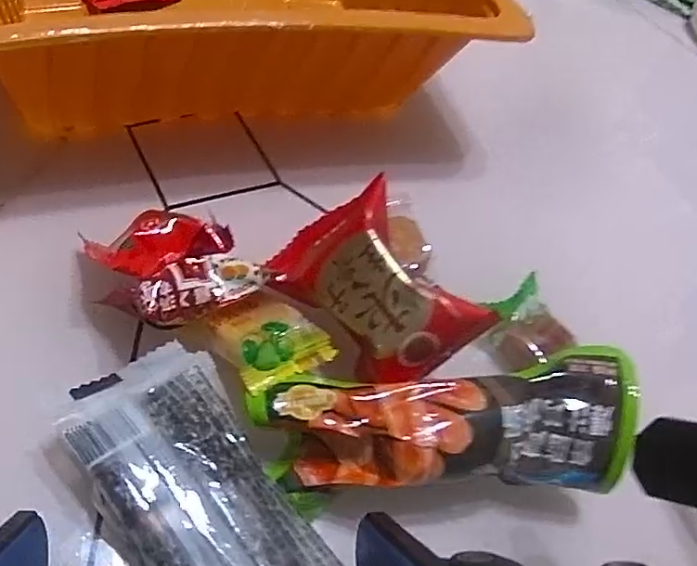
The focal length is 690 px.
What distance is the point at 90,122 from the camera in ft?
0.801

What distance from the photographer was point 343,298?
19.9 cm

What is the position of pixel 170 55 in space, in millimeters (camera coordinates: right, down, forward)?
(-57, -78, 218)

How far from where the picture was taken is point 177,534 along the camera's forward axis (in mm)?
150

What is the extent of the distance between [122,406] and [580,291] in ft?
0.617

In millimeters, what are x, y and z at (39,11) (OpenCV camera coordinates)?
(-136, -130, 280)

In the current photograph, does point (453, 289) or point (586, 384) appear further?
point (453, 289)

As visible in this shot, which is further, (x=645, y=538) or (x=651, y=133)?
(x=651, y=133)

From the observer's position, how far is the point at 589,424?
0.623ft

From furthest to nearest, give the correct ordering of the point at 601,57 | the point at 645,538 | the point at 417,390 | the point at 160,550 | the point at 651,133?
the point at 601,57
the point at 651,133
the point at 645,538
the point at 417,390
the point at 160,550

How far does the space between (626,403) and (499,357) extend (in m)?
0.057

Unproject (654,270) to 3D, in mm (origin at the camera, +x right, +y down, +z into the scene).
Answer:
(142, -9, 297)

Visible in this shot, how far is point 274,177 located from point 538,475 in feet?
0.468

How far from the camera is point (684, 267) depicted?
1.003ft

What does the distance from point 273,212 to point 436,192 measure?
0.233ft

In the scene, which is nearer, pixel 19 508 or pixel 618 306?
pixel 19 508

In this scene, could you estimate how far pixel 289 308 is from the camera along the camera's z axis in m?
0.203

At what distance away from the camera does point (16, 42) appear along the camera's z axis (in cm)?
17.4

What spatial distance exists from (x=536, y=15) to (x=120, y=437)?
0.372 m

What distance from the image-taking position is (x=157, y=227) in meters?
0.199

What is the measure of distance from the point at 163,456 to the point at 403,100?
0.631 ft

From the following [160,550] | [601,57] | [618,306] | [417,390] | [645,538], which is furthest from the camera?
[601,57]

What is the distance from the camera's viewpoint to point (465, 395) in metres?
0.183
